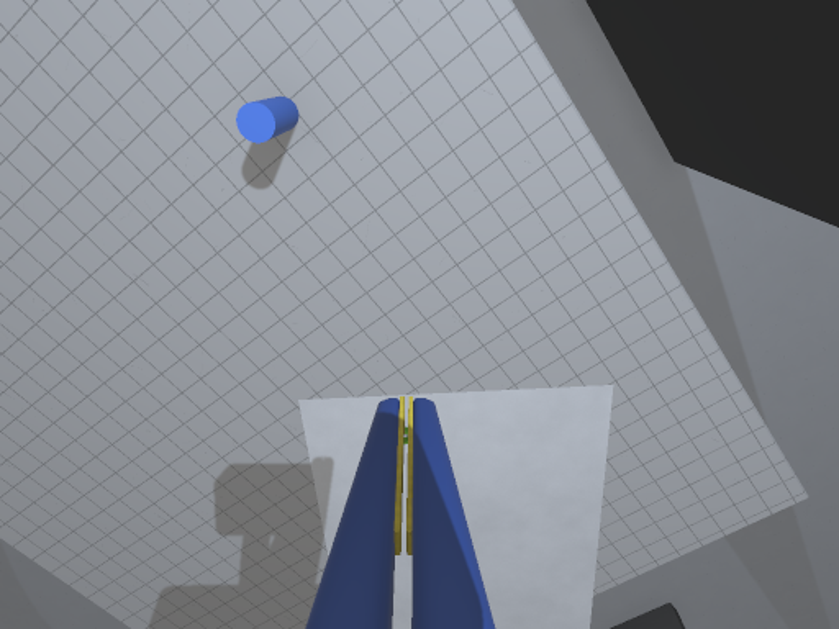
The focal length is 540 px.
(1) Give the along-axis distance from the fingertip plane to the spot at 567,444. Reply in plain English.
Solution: For the fingertips to be even with the spot at 567,444, the arm must advance 26.5 centimeters.
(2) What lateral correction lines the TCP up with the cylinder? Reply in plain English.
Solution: The lateral move that lines the hand up with the cylinder is 8.0 centimeters left.
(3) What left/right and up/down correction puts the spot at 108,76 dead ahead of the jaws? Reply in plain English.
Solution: To center the spot at 108,76 on the tool axis, the gripper moves 19.4 centimeters left and 6.1 centimeters up.
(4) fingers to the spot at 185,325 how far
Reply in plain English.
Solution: The gap between the jaw tips and the spot at 185,325 is about 34.7 centimeters.
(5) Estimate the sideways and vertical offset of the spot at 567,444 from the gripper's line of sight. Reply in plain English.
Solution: Lining up the fingers on the spot at 567,444 means moving them 13.2 centimeters right and 22.8 centimeters down.
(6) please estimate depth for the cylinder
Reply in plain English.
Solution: The depth of the cylinder is 29.9 centimeters.
